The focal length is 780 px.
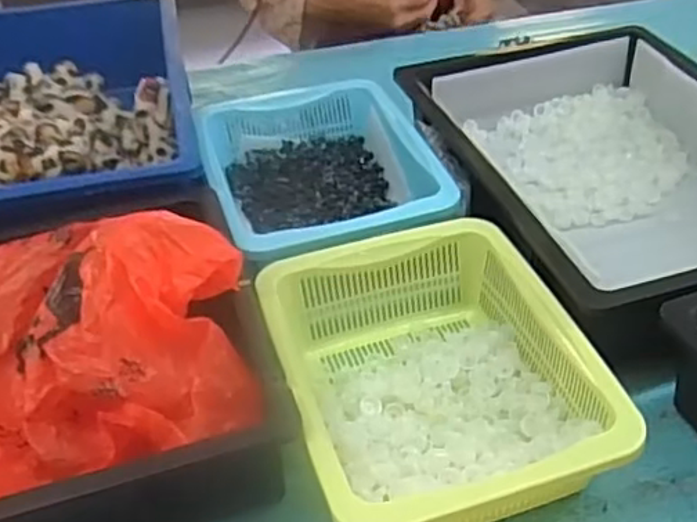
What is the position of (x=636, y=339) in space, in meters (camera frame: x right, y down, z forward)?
(0.231, 0.062, 0.602)

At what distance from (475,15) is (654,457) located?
1.04m

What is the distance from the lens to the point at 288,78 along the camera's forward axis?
116.5 cm

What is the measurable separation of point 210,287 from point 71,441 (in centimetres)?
14.4

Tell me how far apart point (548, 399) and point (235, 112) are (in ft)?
1.72

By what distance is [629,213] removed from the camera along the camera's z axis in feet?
2.57

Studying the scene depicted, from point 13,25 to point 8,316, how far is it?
2.007 feet

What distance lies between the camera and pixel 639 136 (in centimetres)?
89.7

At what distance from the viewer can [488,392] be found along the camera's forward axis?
58.7cm

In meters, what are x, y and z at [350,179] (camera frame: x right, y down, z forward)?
(0.006, -0.083, 0.864)

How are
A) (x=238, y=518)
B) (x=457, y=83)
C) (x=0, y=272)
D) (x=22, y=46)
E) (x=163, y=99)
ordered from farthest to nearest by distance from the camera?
1. (x=22, y=46)
2. (x=457, y=83)
3. (x=163, y=99)
4. (x=0, y=272)
5. (x=238, y=518)

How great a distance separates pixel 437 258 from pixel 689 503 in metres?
0.29

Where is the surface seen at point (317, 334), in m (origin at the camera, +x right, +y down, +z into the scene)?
(-0.025, 0.064, 0.671)

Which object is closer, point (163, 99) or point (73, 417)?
point (73, 417)

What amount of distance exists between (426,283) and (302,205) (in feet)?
0.65

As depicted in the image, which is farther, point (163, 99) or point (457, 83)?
point (457, 83)

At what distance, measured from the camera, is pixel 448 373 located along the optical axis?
0.60 metres

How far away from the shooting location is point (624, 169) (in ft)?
2.73

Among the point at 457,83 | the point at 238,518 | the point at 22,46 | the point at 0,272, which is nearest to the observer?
the point at 238,518

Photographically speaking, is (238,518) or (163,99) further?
(163,99)

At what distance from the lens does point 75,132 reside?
2.908ft

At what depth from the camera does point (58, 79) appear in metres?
1.07

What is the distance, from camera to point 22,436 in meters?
0.55
